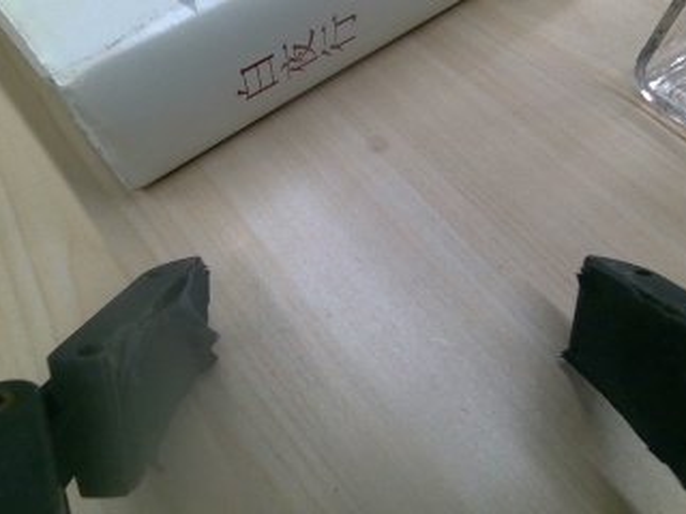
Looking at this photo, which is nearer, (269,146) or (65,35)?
(65,35)

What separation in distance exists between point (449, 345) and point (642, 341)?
0.129 feet

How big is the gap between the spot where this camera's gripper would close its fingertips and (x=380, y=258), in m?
0.006

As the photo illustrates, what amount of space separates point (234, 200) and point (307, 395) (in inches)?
2.16

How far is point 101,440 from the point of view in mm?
61

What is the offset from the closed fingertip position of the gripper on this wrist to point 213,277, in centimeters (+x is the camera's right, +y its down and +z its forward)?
(-4.1, -0.2, 0.0)

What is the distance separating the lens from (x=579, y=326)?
89 millimetres

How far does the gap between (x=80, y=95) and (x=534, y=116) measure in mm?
116

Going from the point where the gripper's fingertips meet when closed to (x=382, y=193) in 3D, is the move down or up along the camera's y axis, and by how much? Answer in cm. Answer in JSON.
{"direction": "up", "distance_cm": 2.3}

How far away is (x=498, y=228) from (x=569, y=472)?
0.186 feet

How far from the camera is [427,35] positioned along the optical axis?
15.3 centimetres

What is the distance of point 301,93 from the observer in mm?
135

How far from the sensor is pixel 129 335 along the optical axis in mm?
65

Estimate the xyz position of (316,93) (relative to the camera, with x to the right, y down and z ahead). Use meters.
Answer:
(-0.008, -0.050, 0.142)

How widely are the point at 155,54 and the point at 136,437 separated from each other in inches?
2.96

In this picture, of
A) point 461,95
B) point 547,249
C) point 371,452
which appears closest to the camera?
point 371,452

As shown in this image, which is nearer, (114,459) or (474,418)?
(114,459)

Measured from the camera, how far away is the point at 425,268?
112mm

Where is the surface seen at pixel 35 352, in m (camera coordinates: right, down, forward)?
(-0.069, 0.021, 0.104)

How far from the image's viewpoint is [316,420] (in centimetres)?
9.6

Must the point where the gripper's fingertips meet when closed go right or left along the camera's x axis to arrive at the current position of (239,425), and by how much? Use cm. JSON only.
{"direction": "left", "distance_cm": 3.2}

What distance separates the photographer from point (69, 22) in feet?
0.311

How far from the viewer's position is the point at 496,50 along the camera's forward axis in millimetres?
149

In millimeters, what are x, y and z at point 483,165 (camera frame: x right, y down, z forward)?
(38, -25, 127)

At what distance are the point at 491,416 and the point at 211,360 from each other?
6.0 cm

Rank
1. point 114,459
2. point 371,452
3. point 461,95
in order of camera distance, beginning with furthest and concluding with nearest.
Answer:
point 461,95, point 371,452, point 114,459

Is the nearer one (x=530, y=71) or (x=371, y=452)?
(x=371, y=452)
